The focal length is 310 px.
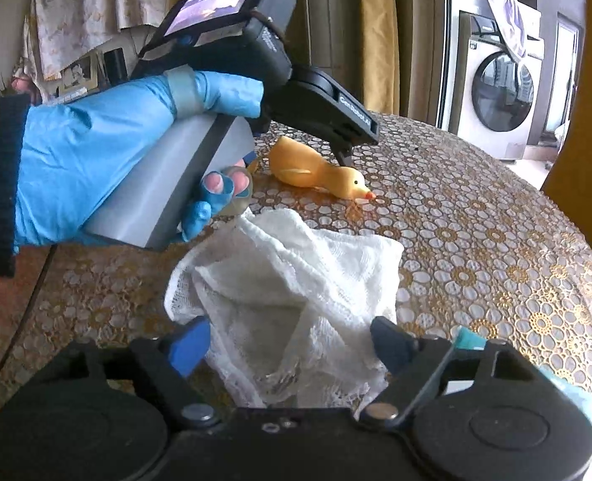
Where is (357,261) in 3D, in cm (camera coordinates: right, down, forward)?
(3.0, 1.0, 15.0)

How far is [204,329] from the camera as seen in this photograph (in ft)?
0.378

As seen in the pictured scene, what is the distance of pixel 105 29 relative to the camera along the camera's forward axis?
4.061 ft

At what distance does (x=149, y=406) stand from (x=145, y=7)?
189.5 cm

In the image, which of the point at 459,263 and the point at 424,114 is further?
the point at 424,114

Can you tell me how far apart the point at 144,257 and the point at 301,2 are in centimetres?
165.1

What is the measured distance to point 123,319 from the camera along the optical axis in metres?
0.169

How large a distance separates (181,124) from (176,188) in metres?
0.027

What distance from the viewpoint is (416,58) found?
1.160 meters

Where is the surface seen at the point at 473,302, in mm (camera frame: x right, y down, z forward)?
(110, 38, 168)

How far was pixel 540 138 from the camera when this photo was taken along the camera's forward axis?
4.960ft

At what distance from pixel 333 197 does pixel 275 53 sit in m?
0.156

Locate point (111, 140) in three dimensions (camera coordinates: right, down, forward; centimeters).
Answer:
(-6.2, -3.5, 8.9)

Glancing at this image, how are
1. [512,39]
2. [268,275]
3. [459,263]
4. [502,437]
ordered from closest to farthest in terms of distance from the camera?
[502,437], [268,275], [459,263], [512,39]

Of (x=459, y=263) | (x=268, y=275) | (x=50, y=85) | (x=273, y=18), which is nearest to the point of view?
(x=273, y=18)

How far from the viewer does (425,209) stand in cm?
24.8

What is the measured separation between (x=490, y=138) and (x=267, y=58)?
1764 mm

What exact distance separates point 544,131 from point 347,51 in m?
1.426

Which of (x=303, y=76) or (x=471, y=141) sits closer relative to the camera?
(x=303, y=76)

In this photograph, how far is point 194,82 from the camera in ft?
0.336

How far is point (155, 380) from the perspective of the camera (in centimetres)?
6.4

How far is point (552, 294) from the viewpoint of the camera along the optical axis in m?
0.164

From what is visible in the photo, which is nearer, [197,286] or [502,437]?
[502,437]
